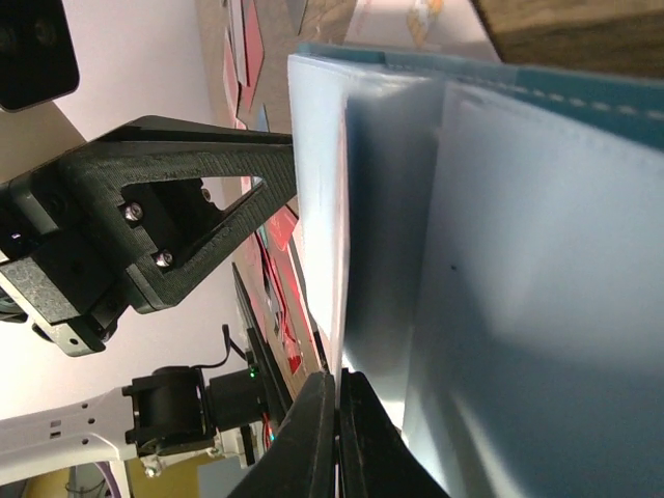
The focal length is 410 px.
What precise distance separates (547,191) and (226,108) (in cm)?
41.7

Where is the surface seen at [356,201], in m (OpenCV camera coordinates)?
(0.006, -0.011, 0.095)

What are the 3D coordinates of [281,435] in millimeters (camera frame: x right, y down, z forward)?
(-8, 30, 64)

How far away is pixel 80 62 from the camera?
0.56 metres

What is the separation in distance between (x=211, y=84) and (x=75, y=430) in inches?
16.81

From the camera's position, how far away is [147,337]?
28.85 inches

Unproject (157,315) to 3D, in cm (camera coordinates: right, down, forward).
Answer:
(-31.1, 12.1, 72.6)

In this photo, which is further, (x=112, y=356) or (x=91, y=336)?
(x=112, y=356)

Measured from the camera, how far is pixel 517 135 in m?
0.05

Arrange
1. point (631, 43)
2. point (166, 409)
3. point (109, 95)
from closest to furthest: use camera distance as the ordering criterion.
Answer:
point (631, 43)
point (166, 409)
point (109, 95)

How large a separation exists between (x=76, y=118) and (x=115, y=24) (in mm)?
145

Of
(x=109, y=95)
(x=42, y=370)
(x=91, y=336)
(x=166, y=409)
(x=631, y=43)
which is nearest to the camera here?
(x=631, y=43)

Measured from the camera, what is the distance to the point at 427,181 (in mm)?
74

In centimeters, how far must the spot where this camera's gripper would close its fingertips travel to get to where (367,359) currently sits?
1.4

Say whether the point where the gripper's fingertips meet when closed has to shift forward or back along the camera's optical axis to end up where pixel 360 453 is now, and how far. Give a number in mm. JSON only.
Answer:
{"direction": "back", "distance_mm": 34}

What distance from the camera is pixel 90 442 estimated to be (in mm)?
384

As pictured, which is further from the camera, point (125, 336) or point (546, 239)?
point (125, 336)

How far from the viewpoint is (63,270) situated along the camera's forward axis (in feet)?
0.44

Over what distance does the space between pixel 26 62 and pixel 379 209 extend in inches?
5.28

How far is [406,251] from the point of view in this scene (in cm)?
8.5

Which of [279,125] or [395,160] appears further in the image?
[279,125]

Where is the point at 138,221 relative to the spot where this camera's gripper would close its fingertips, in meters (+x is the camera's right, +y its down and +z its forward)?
(-0.071, -0.044, 0.051)

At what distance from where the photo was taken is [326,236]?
0.362 ft

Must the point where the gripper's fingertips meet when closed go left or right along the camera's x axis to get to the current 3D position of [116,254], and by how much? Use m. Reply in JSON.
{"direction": "left", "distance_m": 0.081}

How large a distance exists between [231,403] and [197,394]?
3.8 cm

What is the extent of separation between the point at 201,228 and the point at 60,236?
5.3cm

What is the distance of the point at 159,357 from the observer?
2.468 feet
